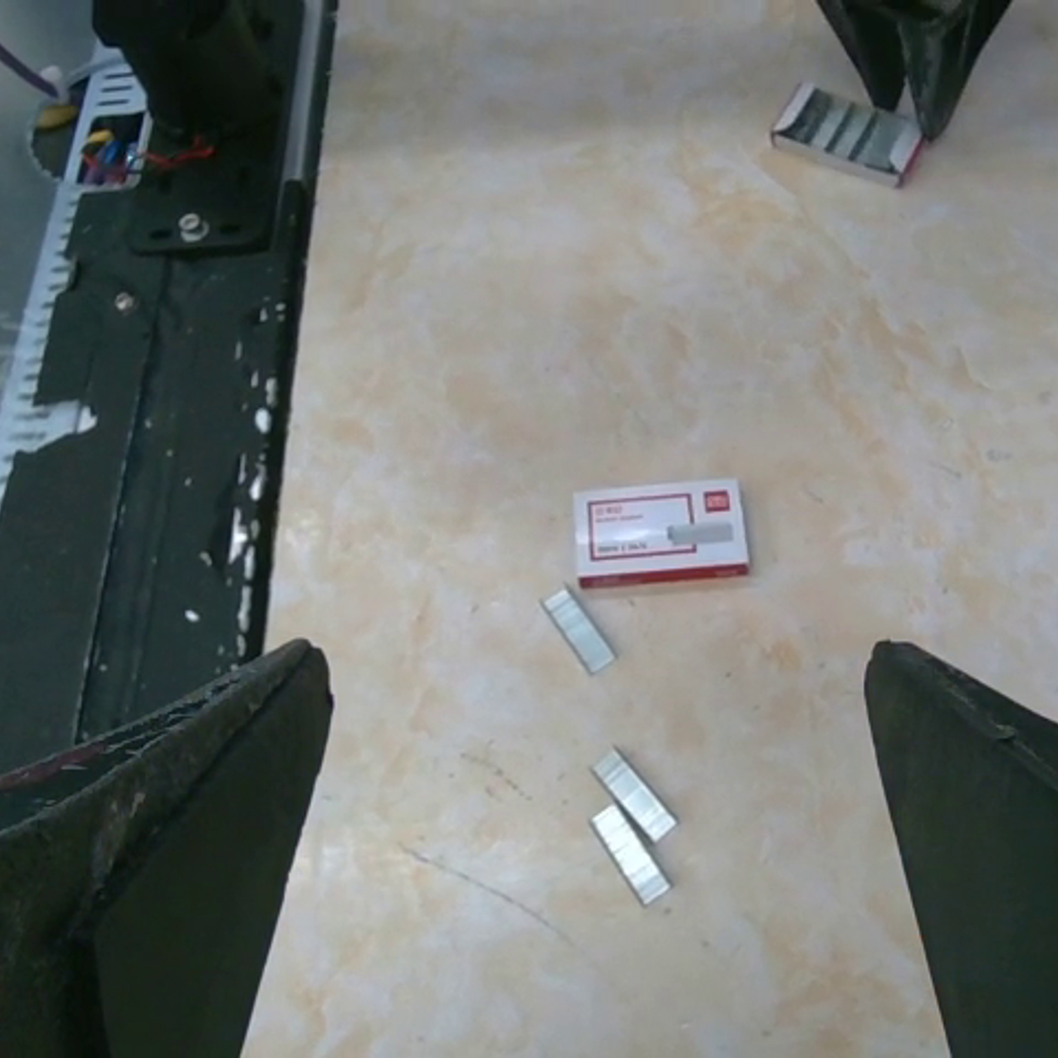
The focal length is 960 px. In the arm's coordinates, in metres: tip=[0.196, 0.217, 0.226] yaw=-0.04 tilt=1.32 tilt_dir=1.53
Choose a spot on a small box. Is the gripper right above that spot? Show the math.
Small box: pixel (662, 534)
Where the gripper would land: (625, 856)
Error right in the image ≈ 0.015 m
Error up in the image ≈ 0.123 m
Image right, in the arm's axes = (cos(yaw), sin(yaw)) = (cos(-0.04), sin(-0.04)) = (0.999, -0.040)
Image up, in the arm's axes = (-sin(yaw), cos(yaw)) = (0.040, 0.999)
Move = error right × image right + error up × image up = 0.015 × (0.999, -0.040) + 0.123 × (0.040, 0.999) = (0.020, 0.122) m
New position = tip + move = (0.196, 0.217) + (0.020, 0.122) = (0.216, 0.339) m
Length of the move = √(0.020² + 0.122²) = 0.124 m
Lined up (within 0.02 m)? 0.124 ≥ 0.02, so no
